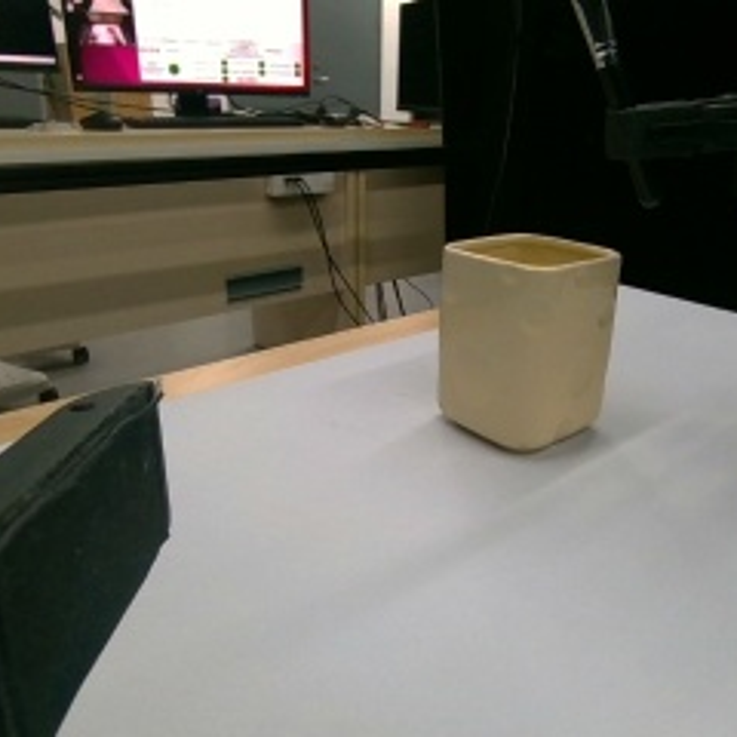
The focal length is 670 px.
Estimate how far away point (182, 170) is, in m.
1.133
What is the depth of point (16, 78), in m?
1.613
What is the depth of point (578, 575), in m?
0.283
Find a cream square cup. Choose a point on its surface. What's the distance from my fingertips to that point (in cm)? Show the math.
Where the fingertips would meet: at (454, 412), depth ≈ 11.4 cm
Cream square cup: at (529, 284), depth ≈ 33.9 cm
Forward = object depth − fingertip depth = 33.9 − 11.4 = 22.5 cm
Right of the fingertips ≈ 5.8 cm
Down from the fingertips ≈ -5.0 cm
Distance = √(forward² + right² + down²) = √(22.5² + 5.8² + (-5.0)²) = 23.8 cm
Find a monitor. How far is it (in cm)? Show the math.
Location: (191, 50)
Edge pixels: (69, 58), (308, 58)
Size in the image = 308 − 69 = 239 px
Actual size ≈ 58.7 cm
Depth = focal length × actual size / size in the image = 670 × 58.7 / 239 = 164.6 cm
